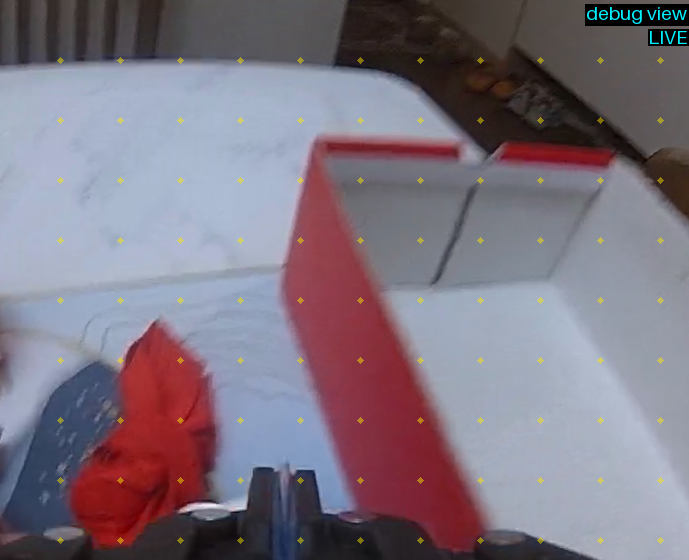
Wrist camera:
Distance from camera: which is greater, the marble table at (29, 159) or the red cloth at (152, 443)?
That's the marble table.
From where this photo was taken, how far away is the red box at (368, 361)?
26.1 cm, roughly.
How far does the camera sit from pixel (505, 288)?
The depth is 42.7 cm.
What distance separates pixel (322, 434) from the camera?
Close to 31.8 cm.
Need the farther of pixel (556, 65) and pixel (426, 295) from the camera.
It's pixel (556, 65).
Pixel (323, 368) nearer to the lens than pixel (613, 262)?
Yes
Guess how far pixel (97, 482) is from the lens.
23.2 cm or so.
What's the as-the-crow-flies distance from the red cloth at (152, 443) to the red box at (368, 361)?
Straight line: 9.0 cm.
